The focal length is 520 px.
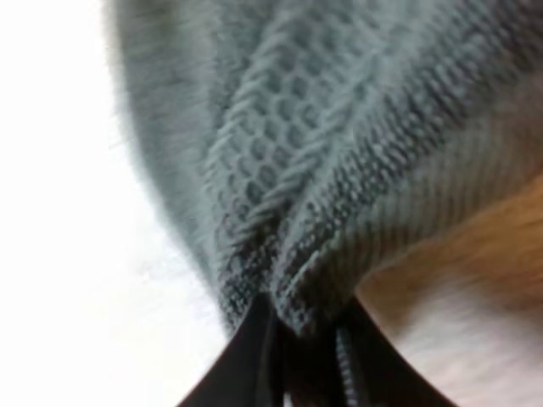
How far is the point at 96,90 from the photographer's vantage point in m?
0.246

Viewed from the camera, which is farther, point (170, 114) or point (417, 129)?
point (170, 114)

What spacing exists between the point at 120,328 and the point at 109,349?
18mm

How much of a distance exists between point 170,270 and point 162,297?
15mm

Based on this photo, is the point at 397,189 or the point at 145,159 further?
the point at 145,159

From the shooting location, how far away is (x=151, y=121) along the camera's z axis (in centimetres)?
22.7

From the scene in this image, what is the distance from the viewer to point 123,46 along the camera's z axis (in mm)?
230

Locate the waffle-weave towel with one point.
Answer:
[339, 152]

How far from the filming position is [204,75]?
0.196 metres

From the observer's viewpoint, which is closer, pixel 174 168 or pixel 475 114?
pixel 475 114

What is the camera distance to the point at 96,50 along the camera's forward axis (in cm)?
24.1

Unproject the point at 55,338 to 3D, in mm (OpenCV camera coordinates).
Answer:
(-129, 74, 302)

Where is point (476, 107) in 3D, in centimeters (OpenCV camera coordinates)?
(5.0, -2.6, 13.2)

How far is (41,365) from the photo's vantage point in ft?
1.041

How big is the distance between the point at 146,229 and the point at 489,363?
6.03 inches

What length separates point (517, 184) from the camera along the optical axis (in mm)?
139

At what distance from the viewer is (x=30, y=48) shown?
0.909 ft

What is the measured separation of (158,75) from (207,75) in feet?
0.114
